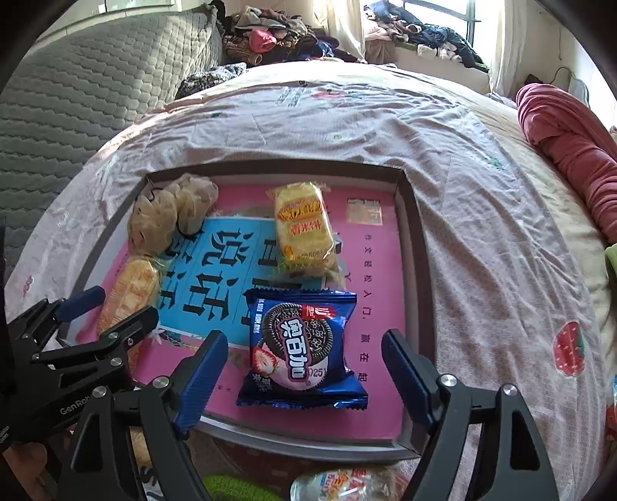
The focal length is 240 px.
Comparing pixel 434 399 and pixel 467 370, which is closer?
pixel 434 399

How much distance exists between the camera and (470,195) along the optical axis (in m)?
0.22

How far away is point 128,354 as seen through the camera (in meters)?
0.13

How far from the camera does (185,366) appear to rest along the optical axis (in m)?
0.08

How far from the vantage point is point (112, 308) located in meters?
0.14

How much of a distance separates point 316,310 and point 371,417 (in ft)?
0.24

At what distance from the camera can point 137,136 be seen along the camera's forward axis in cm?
40.2

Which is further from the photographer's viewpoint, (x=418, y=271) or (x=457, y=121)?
(x=457, y=121)

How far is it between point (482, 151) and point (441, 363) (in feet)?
1.20

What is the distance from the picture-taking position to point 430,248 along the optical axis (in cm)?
18.2

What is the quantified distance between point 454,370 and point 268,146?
0.32 meters

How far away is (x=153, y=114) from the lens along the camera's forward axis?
0.50 metres

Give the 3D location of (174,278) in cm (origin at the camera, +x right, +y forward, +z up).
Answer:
(-11.4, 18.1, -0.7)

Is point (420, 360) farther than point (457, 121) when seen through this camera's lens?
No

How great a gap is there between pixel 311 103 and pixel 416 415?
1.600 ft

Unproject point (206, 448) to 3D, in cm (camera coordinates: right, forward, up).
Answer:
(-6.5, 11.1, -11.6)

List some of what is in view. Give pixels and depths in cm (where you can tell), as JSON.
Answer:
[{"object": "bundled beige mesh bag", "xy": [169, 212]}, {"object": "blue cookie pack", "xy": [303, 348], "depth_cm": 11.9}, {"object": "long orange cracker pack", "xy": [130, 294], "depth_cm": 14.3}, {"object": "shallow grey box", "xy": [415, 247], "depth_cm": 16.3}, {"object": "yellow cracker pack", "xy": [304, 229], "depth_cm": 16.5}]

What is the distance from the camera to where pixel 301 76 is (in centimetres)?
64.4
